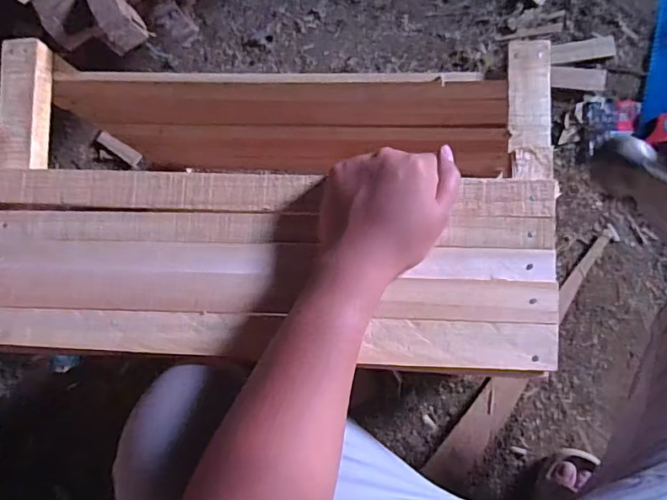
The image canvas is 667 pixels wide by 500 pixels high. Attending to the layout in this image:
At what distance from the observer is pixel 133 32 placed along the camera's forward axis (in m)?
0.523

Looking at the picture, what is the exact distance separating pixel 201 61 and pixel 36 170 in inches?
17.41

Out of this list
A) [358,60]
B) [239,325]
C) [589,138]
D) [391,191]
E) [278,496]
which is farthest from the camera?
[358,60]

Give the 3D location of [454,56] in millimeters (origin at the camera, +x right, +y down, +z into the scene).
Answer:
(194, -304, 814)

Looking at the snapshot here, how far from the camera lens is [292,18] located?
2.833 feet

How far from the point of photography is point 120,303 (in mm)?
461

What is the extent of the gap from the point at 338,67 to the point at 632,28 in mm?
456

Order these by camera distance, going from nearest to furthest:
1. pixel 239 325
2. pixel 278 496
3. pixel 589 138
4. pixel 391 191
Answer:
pixel 278 496 < pixel 391 191 < pixel 239 325 < pixel 589 138

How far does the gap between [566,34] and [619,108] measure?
144 millimetres

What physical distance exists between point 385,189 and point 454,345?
14.0cm

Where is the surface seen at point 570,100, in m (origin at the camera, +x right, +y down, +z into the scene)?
(0.368, -0.229, 0.773)

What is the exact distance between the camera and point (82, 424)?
35.65 inches

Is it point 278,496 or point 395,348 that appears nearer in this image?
point 278,496

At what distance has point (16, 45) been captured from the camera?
522 millimetres

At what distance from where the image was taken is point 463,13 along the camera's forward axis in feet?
2.681

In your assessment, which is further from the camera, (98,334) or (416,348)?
(98,334)

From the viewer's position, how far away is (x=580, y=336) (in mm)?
725

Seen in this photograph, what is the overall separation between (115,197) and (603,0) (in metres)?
0.763

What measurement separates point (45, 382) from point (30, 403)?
4.1 centimetres

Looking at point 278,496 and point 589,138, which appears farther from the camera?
point 589,138

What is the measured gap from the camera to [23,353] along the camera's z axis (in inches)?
33.77

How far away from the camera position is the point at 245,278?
45.4 centimetres

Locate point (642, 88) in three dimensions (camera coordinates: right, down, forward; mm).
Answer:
(469, -244, 750)
